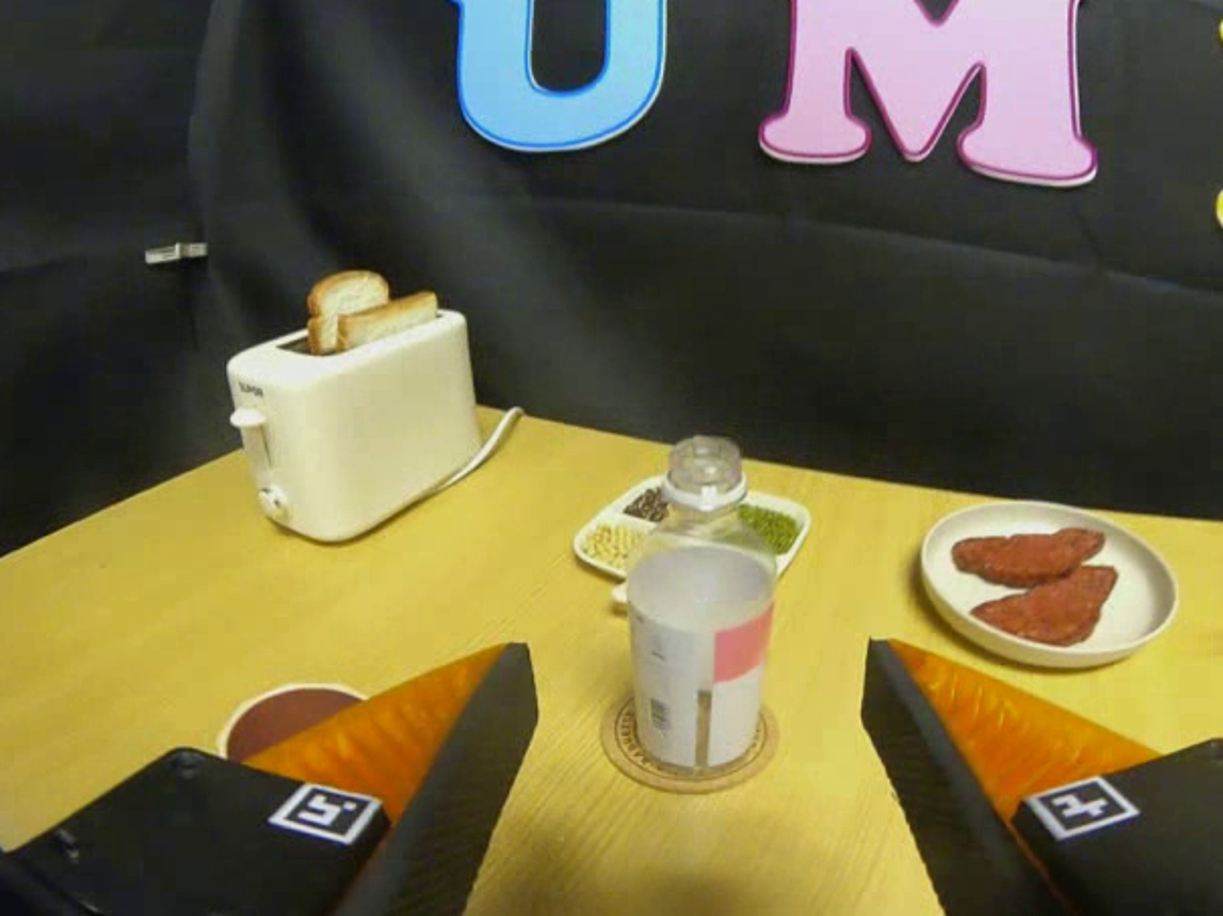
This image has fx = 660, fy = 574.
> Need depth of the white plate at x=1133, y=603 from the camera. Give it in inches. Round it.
15 inches, roughly.
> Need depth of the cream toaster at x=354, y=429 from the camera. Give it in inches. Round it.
18 inches, roughly.
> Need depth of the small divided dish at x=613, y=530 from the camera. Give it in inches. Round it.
20 inches, roughly.
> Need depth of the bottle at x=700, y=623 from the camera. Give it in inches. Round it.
9 inches, roughly.
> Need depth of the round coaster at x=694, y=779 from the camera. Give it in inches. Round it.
10 inches, roughly.
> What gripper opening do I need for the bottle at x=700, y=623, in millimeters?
The bottle at x=700, y=623: about 54 millimeters.
